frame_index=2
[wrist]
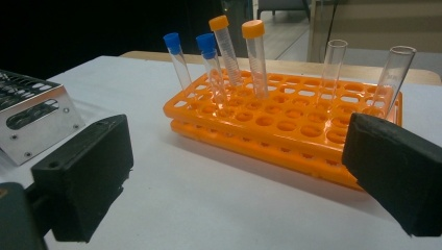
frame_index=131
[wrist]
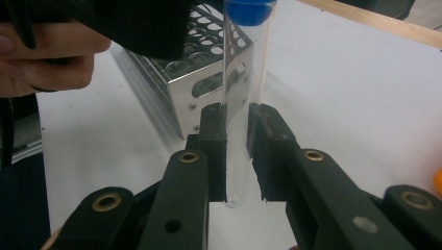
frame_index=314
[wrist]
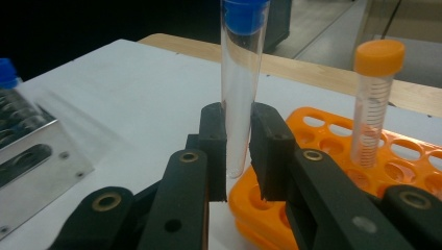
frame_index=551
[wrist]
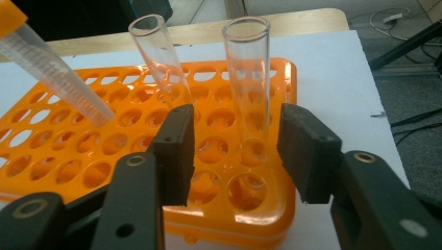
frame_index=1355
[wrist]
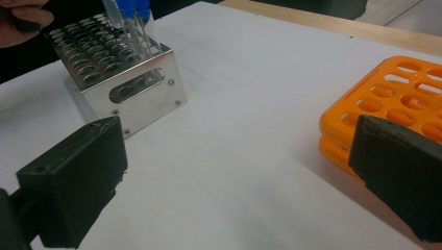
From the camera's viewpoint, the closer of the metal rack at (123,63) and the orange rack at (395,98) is the orange rack.
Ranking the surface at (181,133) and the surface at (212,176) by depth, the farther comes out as the surface at (181,133).
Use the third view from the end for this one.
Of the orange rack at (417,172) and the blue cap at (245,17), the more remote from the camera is the orange rack.
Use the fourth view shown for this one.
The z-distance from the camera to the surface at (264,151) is 11 cm.
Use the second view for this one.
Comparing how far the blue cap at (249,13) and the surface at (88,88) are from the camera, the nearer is the blue cap at (249,13).
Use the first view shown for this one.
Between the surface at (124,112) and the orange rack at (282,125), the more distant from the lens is the surface at (124,112).
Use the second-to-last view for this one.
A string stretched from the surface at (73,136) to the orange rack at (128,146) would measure 5 cm.
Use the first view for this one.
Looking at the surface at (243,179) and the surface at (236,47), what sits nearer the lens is the surface at (243,179).
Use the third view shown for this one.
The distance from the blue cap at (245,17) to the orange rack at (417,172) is 16 cm.
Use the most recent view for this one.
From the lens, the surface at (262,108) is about 27 cm away.
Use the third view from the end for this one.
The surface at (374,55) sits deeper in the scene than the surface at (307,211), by 4 cm.
